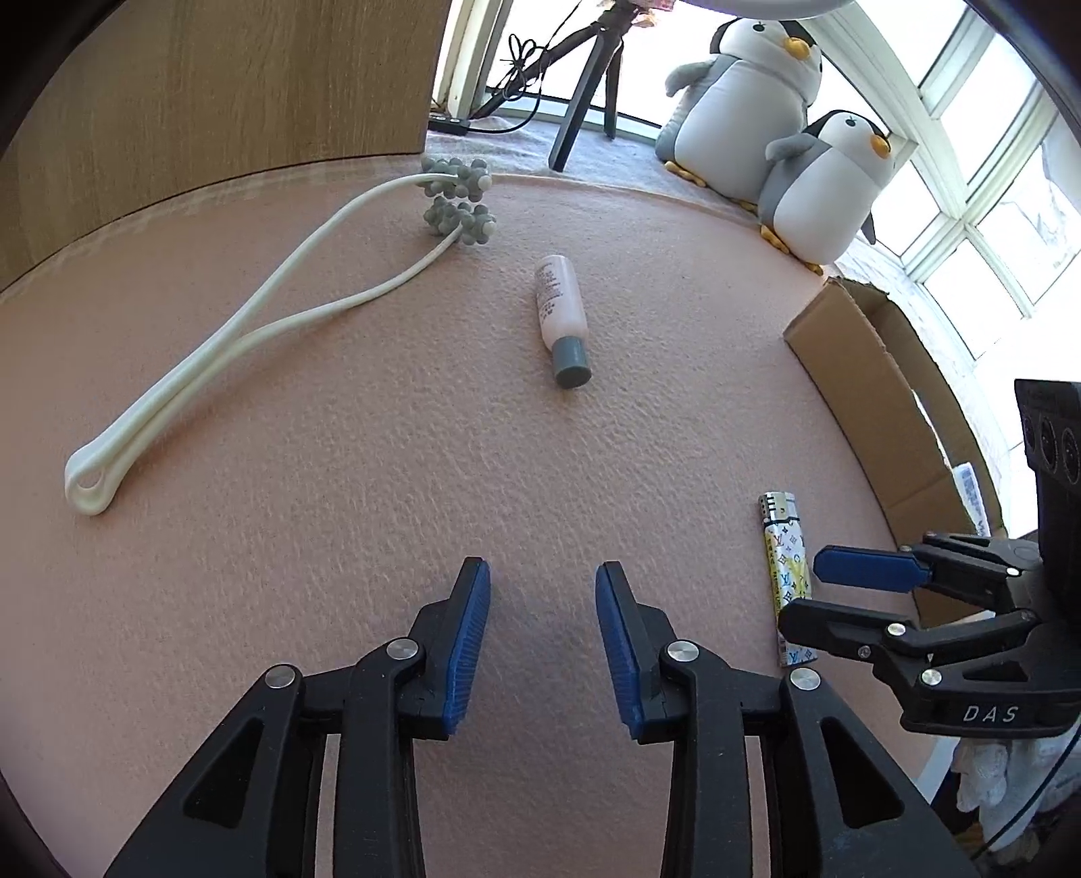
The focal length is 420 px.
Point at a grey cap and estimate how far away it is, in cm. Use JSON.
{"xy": [572, 364], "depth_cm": 16.3}
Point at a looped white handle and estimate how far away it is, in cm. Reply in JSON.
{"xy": [257, 331], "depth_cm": 12.8}
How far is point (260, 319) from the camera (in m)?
0.148
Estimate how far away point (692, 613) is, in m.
0.145
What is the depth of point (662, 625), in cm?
9.0
